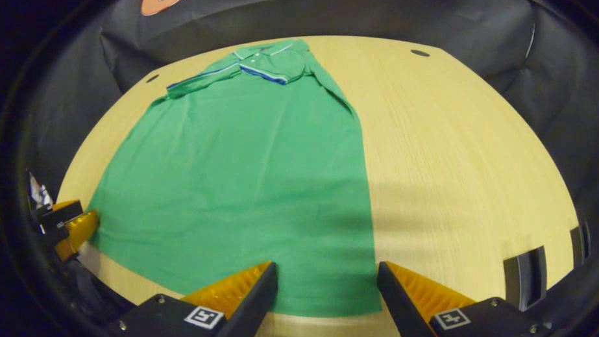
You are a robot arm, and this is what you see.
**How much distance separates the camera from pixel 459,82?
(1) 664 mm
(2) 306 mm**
(2) 306 mm

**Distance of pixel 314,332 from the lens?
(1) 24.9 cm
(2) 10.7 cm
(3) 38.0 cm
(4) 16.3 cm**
(2) 10.7 cm

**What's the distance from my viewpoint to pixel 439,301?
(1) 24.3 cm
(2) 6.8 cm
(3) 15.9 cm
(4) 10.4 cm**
(2) 6.8 cm

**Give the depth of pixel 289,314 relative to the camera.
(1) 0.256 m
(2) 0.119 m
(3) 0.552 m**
(2) 0.119 m

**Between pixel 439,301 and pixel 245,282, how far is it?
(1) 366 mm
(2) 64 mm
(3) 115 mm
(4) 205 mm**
(3) 115 mm

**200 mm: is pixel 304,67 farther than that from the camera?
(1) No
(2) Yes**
(2) Yes

